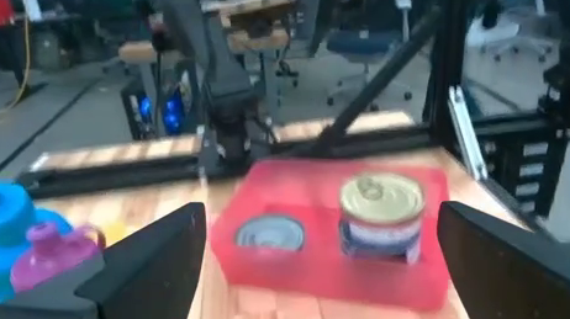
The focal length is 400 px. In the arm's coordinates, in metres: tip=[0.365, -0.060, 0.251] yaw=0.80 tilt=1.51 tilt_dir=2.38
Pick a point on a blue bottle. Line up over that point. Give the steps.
Blue bottle: at (0, 213)
Going straight down, the gripper lands: below the image
Offset right in the image ≈ -0.253 m
Offset up in the image ≈ 0.176 m
Image right, in the arm's axes = (cos(yaw), sin(yaw)) = (cos(0.80), sin(0.80)) = (0.697, 0.717)
Image up, in the arm's axes = (-sin(yaw), cos(yaw)) = (-0.717, 0.697)
Move = offset right × image right + offset up × image up = -0.253 × (0.697, 0.717) + 0.176 × (-0.717, 0.697) = (-0.303, -0.059) m
Target = tip + move = (0.365, -0.060) + (-0.303, -0.059) = (0.062, -0.119) m
Length of the move = √((-0.303)² + (-0.059)²) = 0.309 m
Already lined up (within 0.02 m)? 0.309 ≥ 0.02, so no
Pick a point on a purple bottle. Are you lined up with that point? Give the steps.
Purple bottle: at (58, 251)
Going straight down, the gripper lands: below the image
Offset right in the image ≈ -0.153 m
Offset up in the image ≈ 0.094 m
Image right, in the arm's axes = (cos(yaw), sin(yaw)) = (cos(0.80), sin(0.80)) = (0.697, 0.717)
Image up, in the arm's axes = (-sin(yaw), cos(yaw)) = (-0.717, 0.697)
Move = offset right × image right + offset up × image up = -0.153 × (0.697, 0.717) + 0.094 × (-0.717, 0.697) = (-0.174, -0.044) m
Target = tip + move = (0.365, -0.060) + (-0.174, -0.044) = (0.191, -0.104) m
Length of the move = √((-0.174)² + (-0.044)²) = 0.179 m
Lined up (within 0.02 m)? 0.179 ≥ 0.02, so no
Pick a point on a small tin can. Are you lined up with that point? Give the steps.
Small tin can: at (381, 196)
Going straight down, the gripper lands: below the image
Offset right in the image ≈ 0.065 m
Offset up in the image ≈ 0.254 m
Image right, in the arm's axes = (cos(yaw), sin(yaw)) = (cos(0.80), sin(0.80)) = (0.697, 0.717)
Image up, in the arm's axes = (-sin(yaw), cos(yaw)) = (-0.717, 0.697)
Move = offset right × image right + offset up × image up = 0.065 × (0.697, 0.717) + 0.254 × (-0.717, 0.697) = (-0.137, 0.224) m
Target = tip + move = (0.365, -0.060) + (-0.137, 0.224) = (0.228, 0.164) m
Length of the move = √((-0.137)² + 0.224²) = 0.263 m
Lined up (within 0.02 m)? 0.263 ≥ 0.02, so no
